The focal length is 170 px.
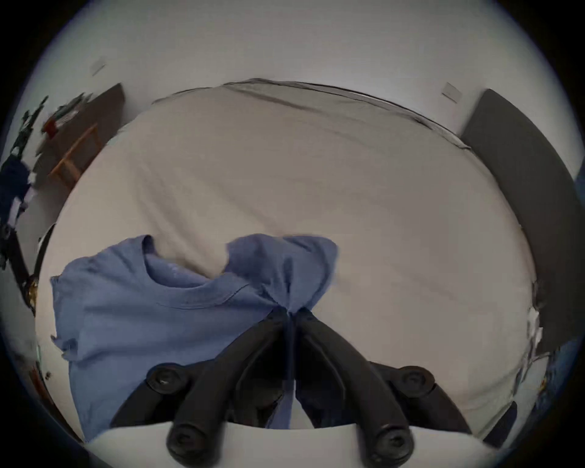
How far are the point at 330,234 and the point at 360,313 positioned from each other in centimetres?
10.6

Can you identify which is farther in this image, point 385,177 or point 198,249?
point 385,177

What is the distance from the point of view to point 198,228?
209 mm

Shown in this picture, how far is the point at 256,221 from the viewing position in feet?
0.727

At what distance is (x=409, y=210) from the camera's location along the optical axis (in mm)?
260

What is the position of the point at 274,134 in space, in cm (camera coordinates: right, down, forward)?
(-4.1, -22.2, 33.9)

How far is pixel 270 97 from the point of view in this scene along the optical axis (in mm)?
487

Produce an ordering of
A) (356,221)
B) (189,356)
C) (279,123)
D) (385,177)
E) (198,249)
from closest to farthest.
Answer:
(189,356), (198,249), (356,221), (385,177), (279,123)

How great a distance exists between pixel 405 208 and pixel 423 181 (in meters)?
0.136

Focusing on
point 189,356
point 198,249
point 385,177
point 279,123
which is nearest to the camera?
point 189,356

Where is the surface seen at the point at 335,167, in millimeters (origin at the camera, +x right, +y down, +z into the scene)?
(77, -123, 293)

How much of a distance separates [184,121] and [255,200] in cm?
43.7

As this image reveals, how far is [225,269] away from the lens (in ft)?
0.599

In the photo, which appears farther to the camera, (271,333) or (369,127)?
(369,127)

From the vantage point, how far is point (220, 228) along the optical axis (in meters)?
0.213

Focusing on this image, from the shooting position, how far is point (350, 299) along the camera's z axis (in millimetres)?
182

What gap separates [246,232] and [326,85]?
89.1 centimetres

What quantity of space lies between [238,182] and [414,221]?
0.300 metres

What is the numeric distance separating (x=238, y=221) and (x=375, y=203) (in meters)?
0.211

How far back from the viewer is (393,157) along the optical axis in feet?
1.120

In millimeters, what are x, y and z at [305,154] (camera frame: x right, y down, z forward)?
(24, -151, 305)

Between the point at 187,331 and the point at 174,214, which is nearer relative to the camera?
the point at 187,331

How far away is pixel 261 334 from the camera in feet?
0.256
